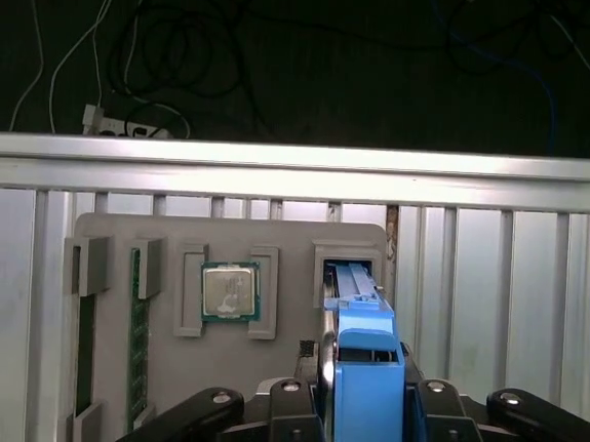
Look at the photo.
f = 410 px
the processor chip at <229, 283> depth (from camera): 257 mm
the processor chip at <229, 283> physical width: 35 mm
